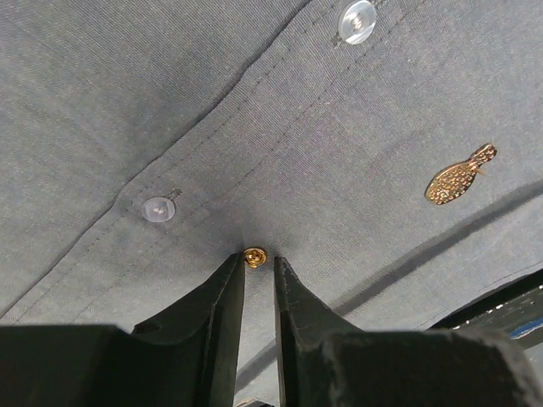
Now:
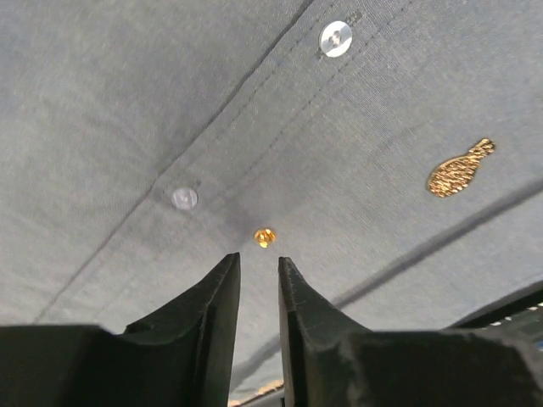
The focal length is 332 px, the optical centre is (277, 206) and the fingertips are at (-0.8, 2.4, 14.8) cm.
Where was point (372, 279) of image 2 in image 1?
[358, 290]
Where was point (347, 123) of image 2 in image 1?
[356, 123]
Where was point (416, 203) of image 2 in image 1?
[413, 211]
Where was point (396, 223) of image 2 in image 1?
[390, 232]
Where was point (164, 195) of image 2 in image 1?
[132, 207]
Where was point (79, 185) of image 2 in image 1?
[13, 195]
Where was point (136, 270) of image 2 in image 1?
[91, 296]
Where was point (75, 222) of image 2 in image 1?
[7, 243]
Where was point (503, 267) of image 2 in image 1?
[480, 272]
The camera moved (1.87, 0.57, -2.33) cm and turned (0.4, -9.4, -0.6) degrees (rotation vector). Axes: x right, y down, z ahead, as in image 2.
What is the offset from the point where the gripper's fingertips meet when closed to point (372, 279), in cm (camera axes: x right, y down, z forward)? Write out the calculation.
In image 1: (358, 290)
Lens distortion: small
Corrected for the turn = (358, 290) rotated by (-0.4, 9.4, 0.6) degrees = (418, 298)
Disparity in x = 418 - 372 = 46 px
Pixels from centre = 418 - 277 = 141 px
Depth = (focal length * move right - pixels from centre * move ahead) / disparity = (332 * 1.87 - 141 * (-2.33)) / 46 = (620.84 - (-328.53)) / 46 = 949.37 / 46 = 20.6 cm
Right of the camera = (x - centre x) * depth / focal length = (372 - 277) * 20.6 / 332 = 5.9 cm
Down from the camera = (y - centre y) * depth / focal length = (279 - 206) * 20.6 / 332 = 4.5 cm
From the fingertips = (right, down, depth) - fingertips = (5.9, 4.5, 20.6) - (-0.8, 2.4, 14.8) = (6.7, 2.1, 5.8) cm
Between the fingers? no
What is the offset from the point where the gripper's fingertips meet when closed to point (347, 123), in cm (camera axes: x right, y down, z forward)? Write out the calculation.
In image 1: (356, 123)
Lens distortion: small
Corrected for the turn = (356, 123) rotated by (-0.4, 9.4, 0.6) degrees = (417, 122)
Disparity in x = 417 - 347 = 70 px
Pixels from centre = 417 - 277 = 140 px
Depth = (focal length * move right - pixels from centre * move ahead) / disparity = (332 * 1.87 - 140 * (-2.33)) / 70 = (620.84 - (-326.2)) / 70 = 947.04 / 70 = 13.5 cm
Right of the camera = (x - centre x) * depth / focal length = (347 - 277) * 13.5 / 332 = 2.8 cm
Down from the camera = (y - centre y) * depth / focal length = (123 - 206) * 13.5 / 332 = -3.4 cm
From the fingertips = (right, down, depth) - fingertips = (2.8, -3.4, 13.5) - (-0.8, 2.4, 14.8) = (3.6, -5.8, -1.3) cm
Between the fingers? no
